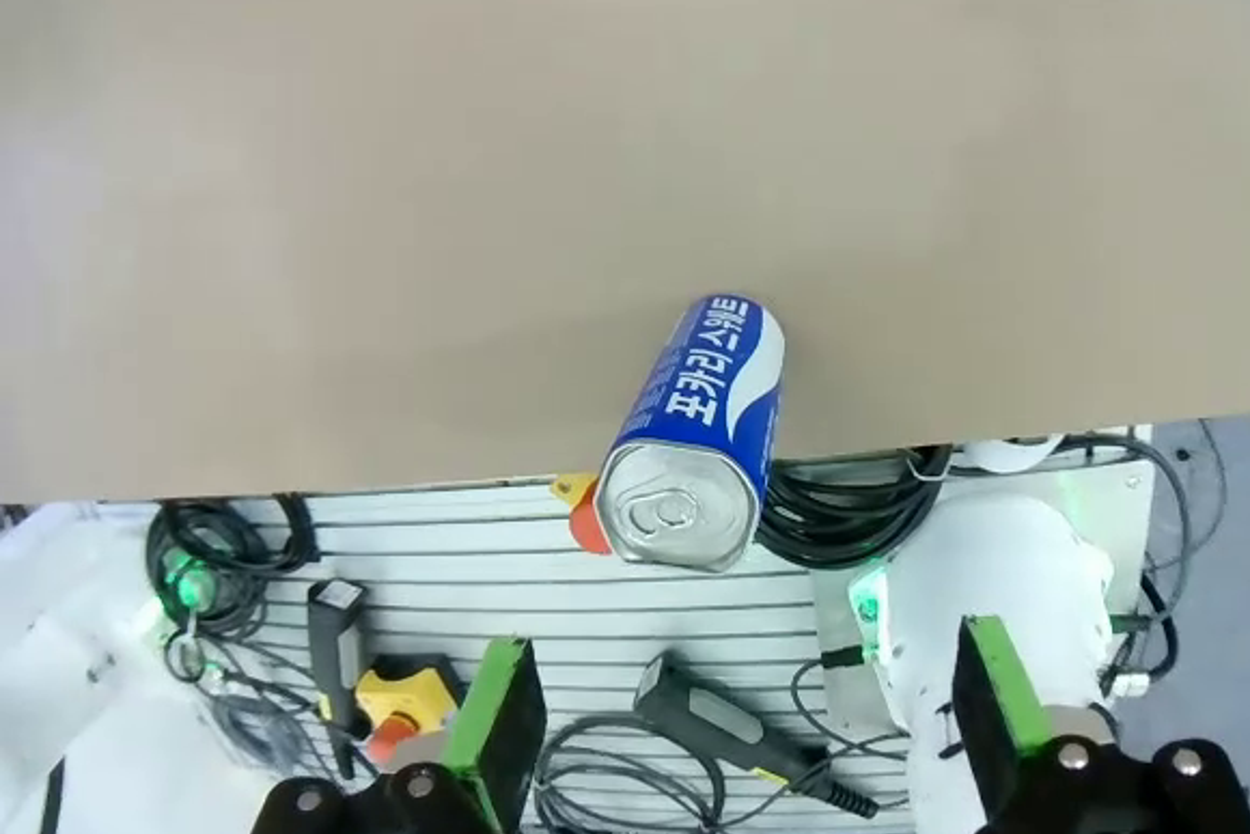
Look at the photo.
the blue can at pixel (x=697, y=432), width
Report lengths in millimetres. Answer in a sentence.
The width of the blue can at pixel (x=697, y=432) is 46 millimeters.
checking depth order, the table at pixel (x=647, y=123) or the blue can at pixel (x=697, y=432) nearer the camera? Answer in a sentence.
The table at pixel (x=647, y=123) and the blue can at pixel (x=697, y=432) differ in depth, and the closer of them is the blue can.
